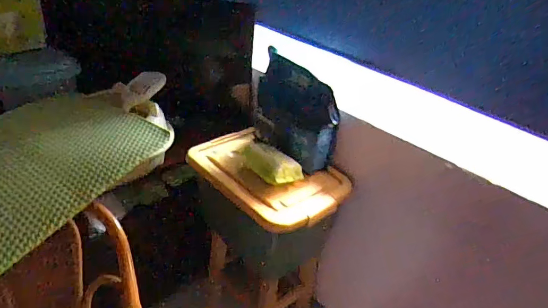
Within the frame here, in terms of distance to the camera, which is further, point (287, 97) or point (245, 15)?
point (245, 15)

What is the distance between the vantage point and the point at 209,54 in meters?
1.336

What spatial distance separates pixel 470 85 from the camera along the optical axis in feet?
3.122

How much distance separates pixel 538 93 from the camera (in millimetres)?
816

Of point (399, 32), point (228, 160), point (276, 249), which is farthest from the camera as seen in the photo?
point (276, 249)

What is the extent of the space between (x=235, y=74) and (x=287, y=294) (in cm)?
81.5

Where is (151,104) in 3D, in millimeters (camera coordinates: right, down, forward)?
(-365, -147, 1205)

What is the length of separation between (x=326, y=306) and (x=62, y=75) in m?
1.157

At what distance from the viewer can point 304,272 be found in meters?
1.462

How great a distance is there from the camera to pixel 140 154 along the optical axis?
101.7 centimetres

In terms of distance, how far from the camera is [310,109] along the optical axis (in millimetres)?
1106

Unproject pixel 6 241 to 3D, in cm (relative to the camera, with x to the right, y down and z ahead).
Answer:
(-54.4, 17.7, 82.4)

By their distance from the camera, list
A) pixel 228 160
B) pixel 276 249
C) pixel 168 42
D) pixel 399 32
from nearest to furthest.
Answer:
1. pixel 399 32
2. pixel 228 160
3. pixel 168 42
4. pixel 276 249

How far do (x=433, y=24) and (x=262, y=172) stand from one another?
0.570 metres

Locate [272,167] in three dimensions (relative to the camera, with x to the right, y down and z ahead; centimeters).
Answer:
(-0.4, 3.5, 109.6)

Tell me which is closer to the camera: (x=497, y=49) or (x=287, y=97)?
(x=497, y=49)

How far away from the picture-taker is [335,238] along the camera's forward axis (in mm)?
1367

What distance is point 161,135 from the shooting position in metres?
1.079

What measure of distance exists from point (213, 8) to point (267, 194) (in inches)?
24.45

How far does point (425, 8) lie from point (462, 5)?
100mm

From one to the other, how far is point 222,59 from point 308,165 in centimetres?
47.1

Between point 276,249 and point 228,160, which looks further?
point 276,249

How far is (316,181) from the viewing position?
1.166m
